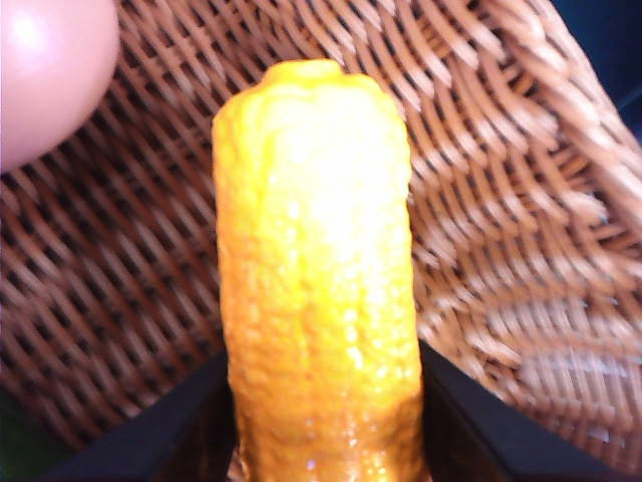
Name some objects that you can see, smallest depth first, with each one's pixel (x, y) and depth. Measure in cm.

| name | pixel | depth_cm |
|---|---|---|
| pink round object | [58, 57] | 9.8 |
| brown wicker basket | [526, 200] | 12.4 |
| dark green object | [27, 452] | 13.0 |

